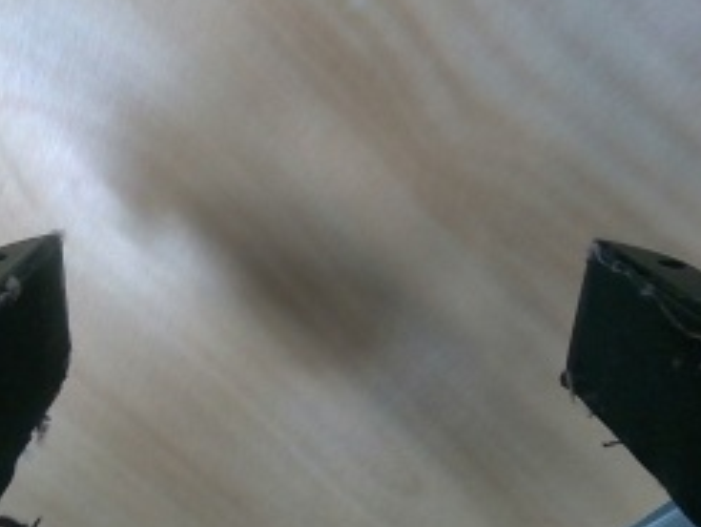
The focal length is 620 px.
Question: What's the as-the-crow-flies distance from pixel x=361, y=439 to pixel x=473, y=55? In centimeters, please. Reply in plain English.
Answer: Straight-line distance, pixel x=361, y=439 to pixel x=473, y=55: 8.5 cm.

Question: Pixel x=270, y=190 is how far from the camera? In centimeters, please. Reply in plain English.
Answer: The distance between the lens and pixel x=270, y=190 is 12.2 cm.

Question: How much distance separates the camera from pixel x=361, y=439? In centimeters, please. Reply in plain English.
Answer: From where the picture was taken, pixel x=361, y=439 is about 14.5 cm away.

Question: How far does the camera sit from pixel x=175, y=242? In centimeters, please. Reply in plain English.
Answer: The distance from the camera to pixel x=175, y=242 is 12.4 cm.

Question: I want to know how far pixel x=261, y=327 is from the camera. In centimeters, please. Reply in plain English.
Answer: The distance between the lens and pixel x=261, y=327 is 13.3 cm.

